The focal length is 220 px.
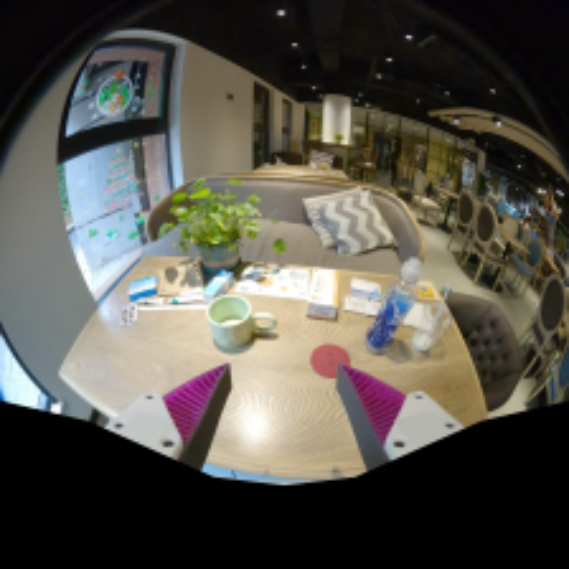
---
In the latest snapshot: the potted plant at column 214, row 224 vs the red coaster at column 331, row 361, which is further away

potted plant

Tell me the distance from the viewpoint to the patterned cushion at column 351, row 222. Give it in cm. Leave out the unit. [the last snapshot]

130.7

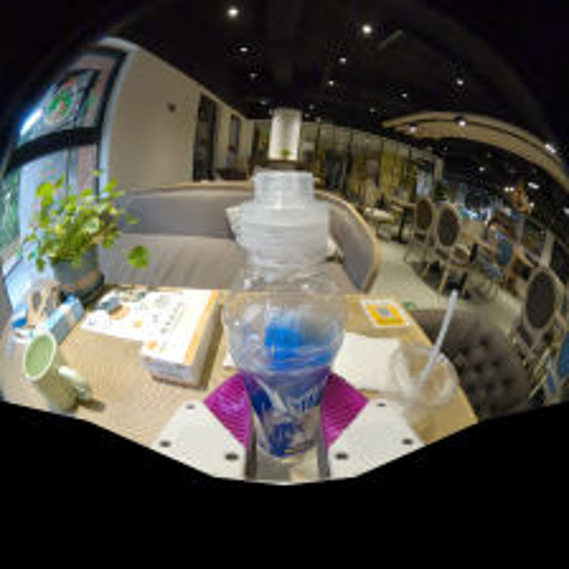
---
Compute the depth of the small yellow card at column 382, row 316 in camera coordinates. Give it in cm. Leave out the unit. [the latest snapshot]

44.5

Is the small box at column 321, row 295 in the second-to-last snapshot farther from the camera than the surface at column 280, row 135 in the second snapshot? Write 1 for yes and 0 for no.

0

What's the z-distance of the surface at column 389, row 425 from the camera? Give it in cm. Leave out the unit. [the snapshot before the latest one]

7.2

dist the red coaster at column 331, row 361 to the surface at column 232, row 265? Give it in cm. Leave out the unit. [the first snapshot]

42.9

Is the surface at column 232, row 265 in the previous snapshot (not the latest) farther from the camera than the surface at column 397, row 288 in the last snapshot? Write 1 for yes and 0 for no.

0

